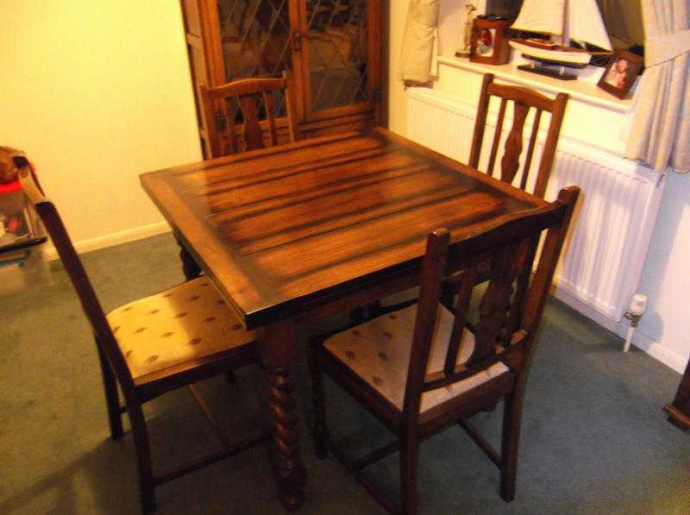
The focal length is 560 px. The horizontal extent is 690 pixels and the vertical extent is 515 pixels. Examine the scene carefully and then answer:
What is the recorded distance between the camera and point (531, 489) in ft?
5.39

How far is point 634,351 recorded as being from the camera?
219cm

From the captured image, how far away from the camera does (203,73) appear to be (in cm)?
277

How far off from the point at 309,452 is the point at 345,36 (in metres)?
2.12

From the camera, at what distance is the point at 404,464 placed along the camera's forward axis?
1.37 m

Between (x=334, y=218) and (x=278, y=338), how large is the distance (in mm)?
412

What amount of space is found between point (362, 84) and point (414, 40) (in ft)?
1.45

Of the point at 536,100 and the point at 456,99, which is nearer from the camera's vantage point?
the point at 536,100

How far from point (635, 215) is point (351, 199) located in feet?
3.39

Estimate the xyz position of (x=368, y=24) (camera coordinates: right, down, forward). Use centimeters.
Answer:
(13, -123, 298)

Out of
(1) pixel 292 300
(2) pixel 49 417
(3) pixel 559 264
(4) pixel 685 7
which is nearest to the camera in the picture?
(1) pixel 292 300

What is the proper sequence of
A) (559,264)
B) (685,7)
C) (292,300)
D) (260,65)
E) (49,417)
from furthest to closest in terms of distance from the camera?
(260,65)
(559,264)
(49,417)
(685,7)
(292,300)

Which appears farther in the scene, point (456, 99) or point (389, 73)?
point (389, 73)

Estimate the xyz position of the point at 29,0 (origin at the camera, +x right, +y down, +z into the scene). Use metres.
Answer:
(-1.41, -1.15, 2.52)

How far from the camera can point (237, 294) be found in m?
1.25

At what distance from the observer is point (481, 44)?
2.67 m

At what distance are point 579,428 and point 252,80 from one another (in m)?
1.70

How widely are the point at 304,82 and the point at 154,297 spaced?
1.61 meters

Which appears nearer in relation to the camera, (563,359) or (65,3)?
(563,359)

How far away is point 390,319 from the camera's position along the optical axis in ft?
5.37

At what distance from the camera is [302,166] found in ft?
6.48

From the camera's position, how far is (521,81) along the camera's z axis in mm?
2387

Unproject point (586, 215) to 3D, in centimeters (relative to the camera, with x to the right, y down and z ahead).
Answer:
(93, -16, 216)
